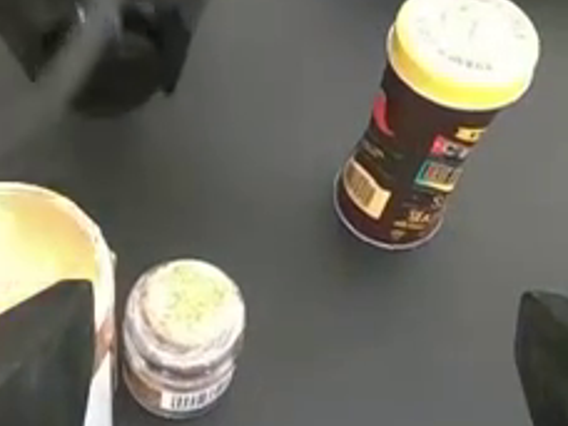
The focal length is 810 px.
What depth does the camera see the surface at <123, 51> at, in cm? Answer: 30.7 cm
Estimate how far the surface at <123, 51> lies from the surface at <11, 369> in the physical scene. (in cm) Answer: 24.6 cm
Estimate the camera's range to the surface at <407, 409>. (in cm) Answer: 31.3 cm
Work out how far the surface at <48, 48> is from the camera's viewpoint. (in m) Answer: 0.297 m
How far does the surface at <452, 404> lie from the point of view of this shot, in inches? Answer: 12.5 in
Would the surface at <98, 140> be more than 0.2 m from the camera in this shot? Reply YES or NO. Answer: YES
